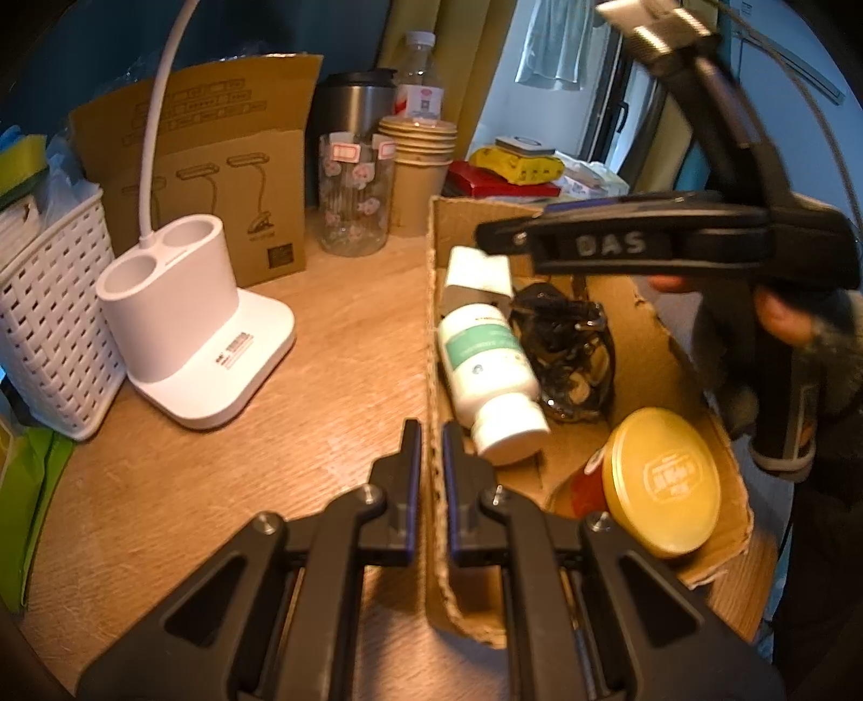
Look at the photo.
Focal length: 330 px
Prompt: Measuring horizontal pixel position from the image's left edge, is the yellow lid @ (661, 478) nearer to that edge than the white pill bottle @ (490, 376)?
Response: no

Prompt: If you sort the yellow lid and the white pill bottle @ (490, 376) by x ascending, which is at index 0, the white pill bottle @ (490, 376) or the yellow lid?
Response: the white pill bottle

